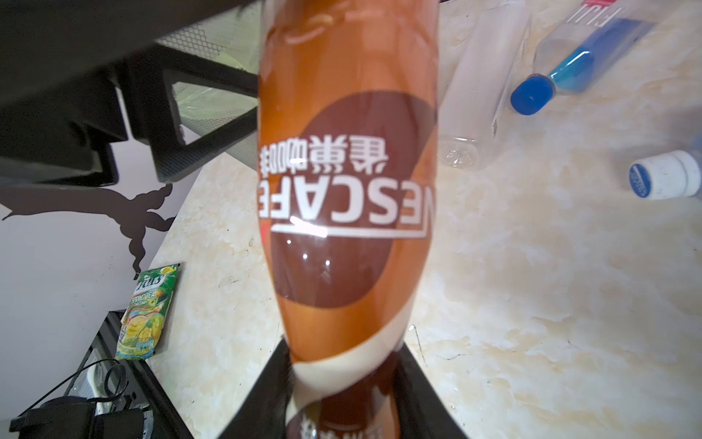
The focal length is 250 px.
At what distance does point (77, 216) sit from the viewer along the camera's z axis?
498 millimetres

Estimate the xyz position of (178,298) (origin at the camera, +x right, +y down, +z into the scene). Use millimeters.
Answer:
(-301, 156, 456)

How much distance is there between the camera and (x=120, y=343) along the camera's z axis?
0.441 metres

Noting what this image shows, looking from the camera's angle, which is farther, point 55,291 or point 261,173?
point 55,291

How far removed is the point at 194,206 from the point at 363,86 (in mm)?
602

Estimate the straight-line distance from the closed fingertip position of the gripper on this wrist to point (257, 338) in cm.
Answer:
29.1

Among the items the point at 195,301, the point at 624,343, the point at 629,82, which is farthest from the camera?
the point at 195,301

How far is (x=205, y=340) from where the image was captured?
38.3 cm

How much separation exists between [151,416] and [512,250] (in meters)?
0.514

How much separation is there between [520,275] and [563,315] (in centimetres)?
3.9

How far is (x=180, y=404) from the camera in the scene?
1.175 feet

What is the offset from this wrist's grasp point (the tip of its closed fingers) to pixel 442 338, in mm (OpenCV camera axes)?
(98, 66, 139)

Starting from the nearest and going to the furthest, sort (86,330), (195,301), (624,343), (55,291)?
(624,343)
(195,301)
(55,291)
(86,330)

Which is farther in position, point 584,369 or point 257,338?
point 257,338

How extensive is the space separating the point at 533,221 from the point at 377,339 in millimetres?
245

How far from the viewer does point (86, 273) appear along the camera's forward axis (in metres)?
0.523

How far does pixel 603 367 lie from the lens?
179 mm

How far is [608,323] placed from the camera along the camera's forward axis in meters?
0.186

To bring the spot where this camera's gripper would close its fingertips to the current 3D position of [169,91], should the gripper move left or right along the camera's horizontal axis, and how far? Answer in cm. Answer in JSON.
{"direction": "left", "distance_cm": 8.6}

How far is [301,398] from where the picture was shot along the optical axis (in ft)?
0.217

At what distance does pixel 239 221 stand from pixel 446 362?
380mm

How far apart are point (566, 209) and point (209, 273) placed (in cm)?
50.4

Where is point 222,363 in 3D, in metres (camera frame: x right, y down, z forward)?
(-0.169, 0.207, 0.349)

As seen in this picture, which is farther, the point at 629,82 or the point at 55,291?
the point at 55,291

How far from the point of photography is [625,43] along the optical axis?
0.236 m

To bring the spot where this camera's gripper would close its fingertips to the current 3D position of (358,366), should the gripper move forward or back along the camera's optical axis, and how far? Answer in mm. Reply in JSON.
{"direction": "back", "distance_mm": 32}

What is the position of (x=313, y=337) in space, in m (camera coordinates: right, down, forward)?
(-0.007, 0.030, 0.062)
